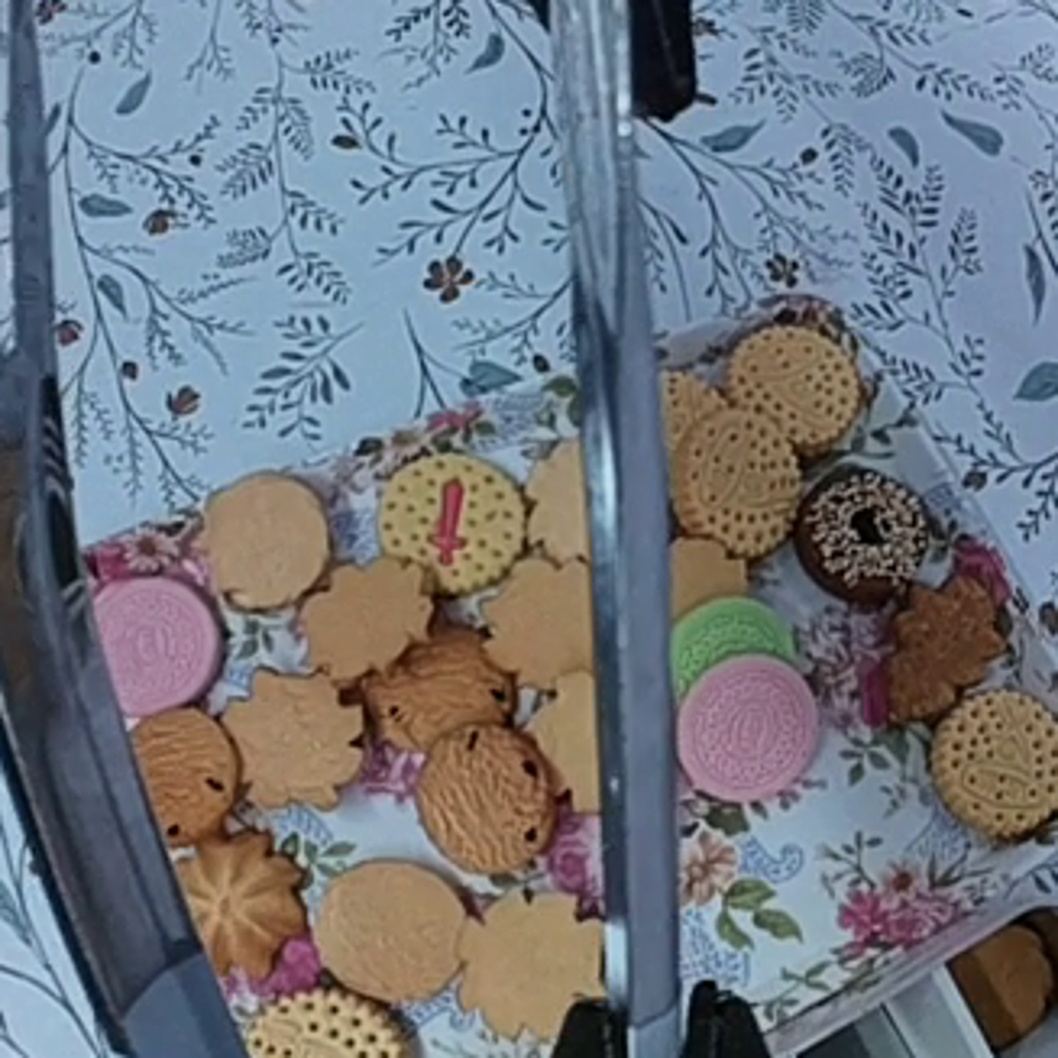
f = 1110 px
> Starting from the middle of the photo, should the arm slide left or right to touch the floral tray located at [833, 888]?
right
> Suppose the floral tray located at [833, 888] gets flicked horizontally so it leaves the picture as soon as possible. Does it go right or left?
right
